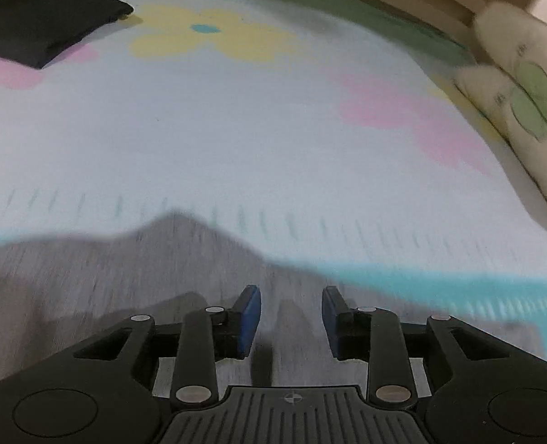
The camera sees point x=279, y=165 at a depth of 32.5 cm.
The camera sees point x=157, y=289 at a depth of 19.9 cm.
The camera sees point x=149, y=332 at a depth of 8.9 cm.
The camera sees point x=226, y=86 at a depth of 39.2 cm.
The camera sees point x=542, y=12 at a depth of 83.6 cm.
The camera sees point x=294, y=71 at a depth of 47.4 cm.
